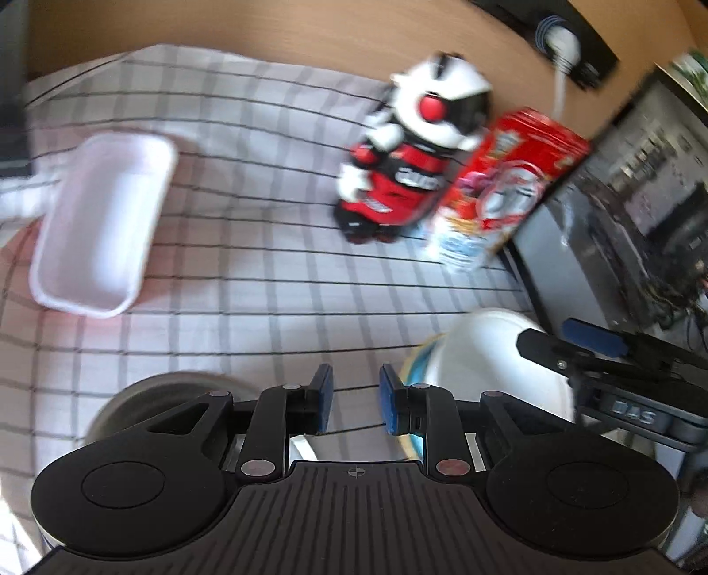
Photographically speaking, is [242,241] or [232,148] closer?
[232,148]

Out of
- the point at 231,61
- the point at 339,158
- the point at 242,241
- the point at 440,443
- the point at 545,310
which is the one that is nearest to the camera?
the point at 440,443

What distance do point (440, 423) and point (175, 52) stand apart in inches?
13.78

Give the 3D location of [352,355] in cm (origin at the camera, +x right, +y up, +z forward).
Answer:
(-0.4, -6.6, 32.7)

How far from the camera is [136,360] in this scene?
0.237m

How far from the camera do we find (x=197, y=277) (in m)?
0.300

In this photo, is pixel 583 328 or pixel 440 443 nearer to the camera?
pixel 440 443

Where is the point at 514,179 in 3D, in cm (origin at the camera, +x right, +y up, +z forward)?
(19.4, 13.5, 35.6)

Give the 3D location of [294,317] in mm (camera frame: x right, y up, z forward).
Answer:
(-61, -27, 323)

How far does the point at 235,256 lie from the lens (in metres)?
0.329

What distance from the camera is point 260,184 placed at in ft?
1.125

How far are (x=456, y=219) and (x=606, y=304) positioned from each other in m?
0.247

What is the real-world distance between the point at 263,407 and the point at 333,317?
10.07 inches

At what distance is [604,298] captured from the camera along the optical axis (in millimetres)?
358

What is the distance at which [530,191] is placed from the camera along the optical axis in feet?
1.281

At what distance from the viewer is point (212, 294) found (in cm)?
29.8

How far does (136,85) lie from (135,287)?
213mm

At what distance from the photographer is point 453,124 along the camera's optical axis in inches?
10.04

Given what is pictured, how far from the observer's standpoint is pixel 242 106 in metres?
0.308

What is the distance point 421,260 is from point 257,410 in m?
0.381

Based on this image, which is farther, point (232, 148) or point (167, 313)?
point (232, 148)

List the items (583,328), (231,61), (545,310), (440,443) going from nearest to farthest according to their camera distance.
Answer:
(440,443), (583,328), (231,61), (545,310)

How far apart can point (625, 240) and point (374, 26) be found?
42.1 centimetres
